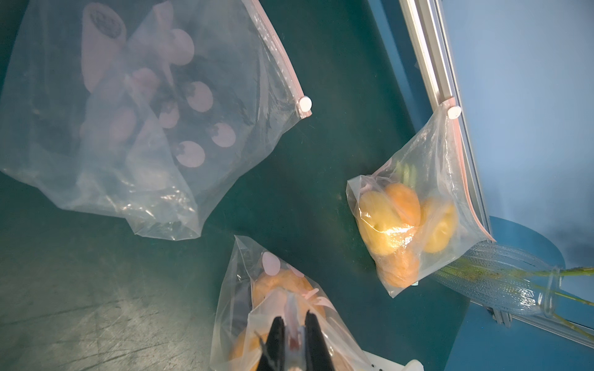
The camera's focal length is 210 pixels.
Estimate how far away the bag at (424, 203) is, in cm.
31.8
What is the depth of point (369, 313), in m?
0.374
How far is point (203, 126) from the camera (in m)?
0.193
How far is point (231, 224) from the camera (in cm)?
22.3
